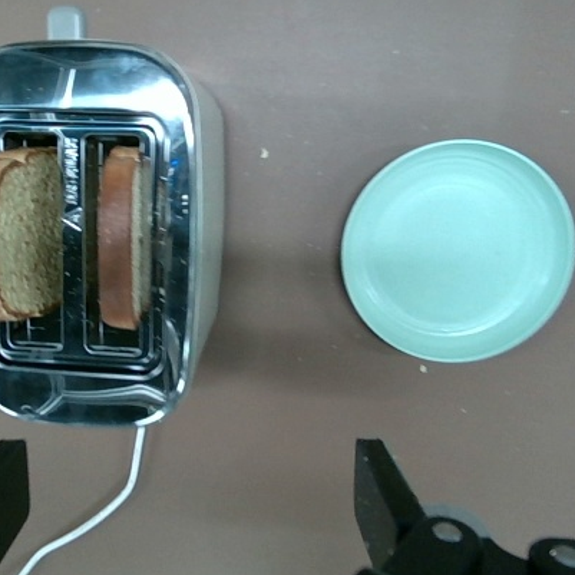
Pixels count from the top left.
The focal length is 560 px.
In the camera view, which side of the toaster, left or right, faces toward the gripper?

Right

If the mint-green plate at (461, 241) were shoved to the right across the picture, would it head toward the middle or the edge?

The edge

